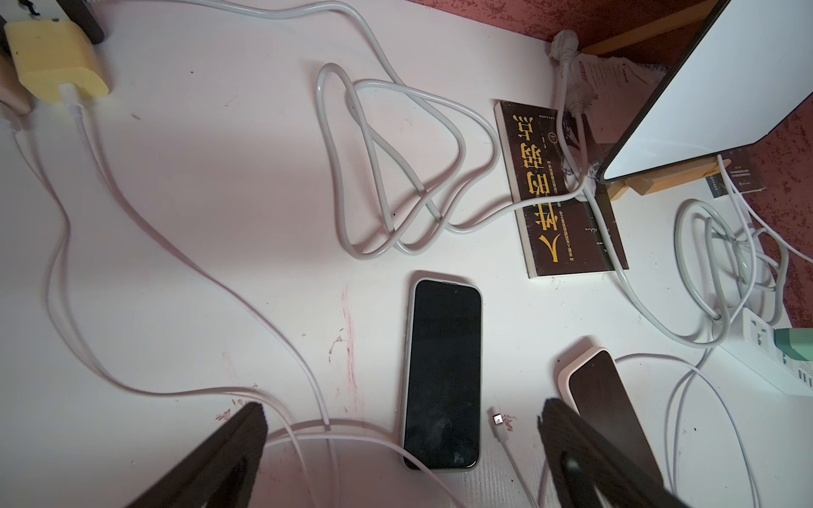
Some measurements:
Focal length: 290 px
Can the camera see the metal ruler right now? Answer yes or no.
No.
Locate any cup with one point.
No cup visible.
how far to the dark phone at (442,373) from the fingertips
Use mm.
168 mm.
